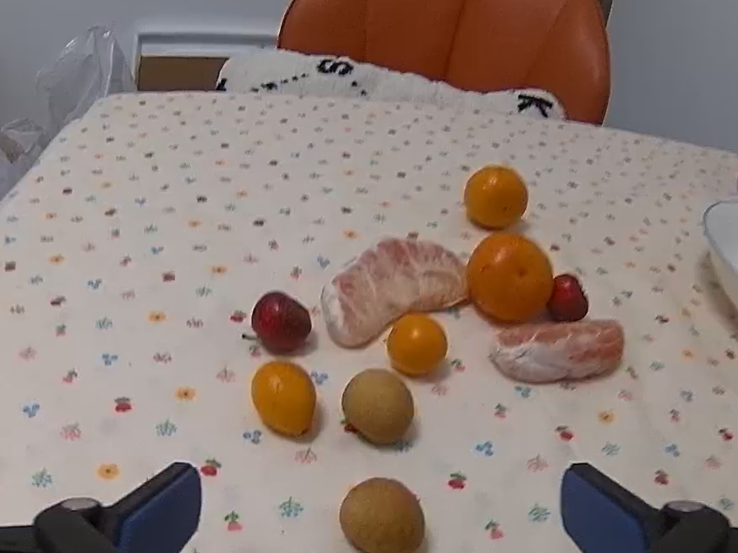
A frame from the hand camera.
camera depth of the small orange located at column 495, row 192: 36.6 cm.
lens-to-small red fruit located at column 280, row 320 distance: 25.6 cm.
the big round orange located at column 508, row 275 width estimate: 4.2 cm.
the small red fruit located at column 280, row 320 est. width: 2.6 cm.
line length the big round orange located at column 508, row 275 to the small orange located at column 495, row 192: 9.6 cm.
